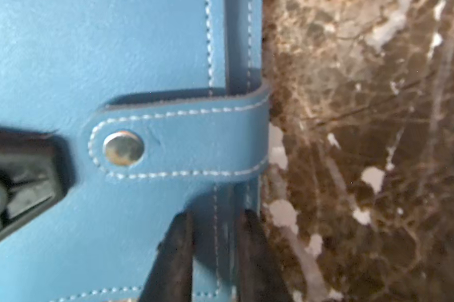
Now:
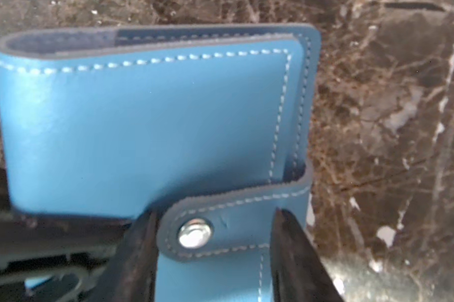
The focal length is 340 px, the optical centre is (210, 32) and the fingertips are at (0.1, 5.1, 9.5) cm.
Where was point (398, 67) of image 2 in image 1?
out of view
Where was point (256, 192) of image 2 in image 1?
[192, 104]
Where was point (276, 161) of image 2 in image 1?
[214, 66]
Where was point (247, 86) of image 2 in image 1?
out of view
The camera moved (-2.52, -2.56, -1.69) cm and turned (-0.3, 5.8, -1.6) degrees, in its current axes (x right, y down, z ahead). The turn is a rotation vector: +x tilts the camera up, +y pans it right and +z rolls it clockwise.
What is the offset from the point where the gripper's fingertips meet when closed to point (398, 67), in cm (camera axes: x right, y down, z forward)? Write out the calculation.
Same point in image 1: out of view, so can't triangulate
Depth by eye ≈ 11.1 cm
Right of the camera = (x - centre x) × depth / focal length = (398 - 210) × 11.1 / 340 = 6.1 cm
Down from the camera = (y - centre y) × depth / focal length = (67 - 32) × 11.1 / 340 = 1.1 cm
From the fingertips = (right, down, depth) - fingertips = (6.1, 1.1, 11.1) - (0.1, 5.1, 9.5) = (6.0, -4.0, 1.6) cm
Would closing now pinch that exact spot? no
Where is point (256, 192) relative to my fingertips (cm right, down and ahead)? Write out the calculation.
Same point in image 1: (192, 104)
Lens distortion: small
Corrected for the turn = (192, 104) rotated by (0.3, -5.8, 1.6) degrees = (155, 102)
Disparity in x = 155 - 256 = -101 px
Pixels from centre = 155 - 210 = -55 px
Depth = (focal length × move right - pixels from centre × move ahead) / disparity = (340 × (-2.52) - (-55) × (-1.69)) / (-101) = (-856.8 - 92.95) / (-101) = -949.75 / (-101) = 9.4 cm
Right of the camera ≈ 1.3 cm
Down from the camera ≈ 4.1 cm
From the fingertips = (right, down, depth) - fingertips = (1.3, 4.1, 9.4) - (0.1, 5.1, 9.5) = (1.2, -1.0, -0.1) cm
Would closing now pinch that exact spot? yes
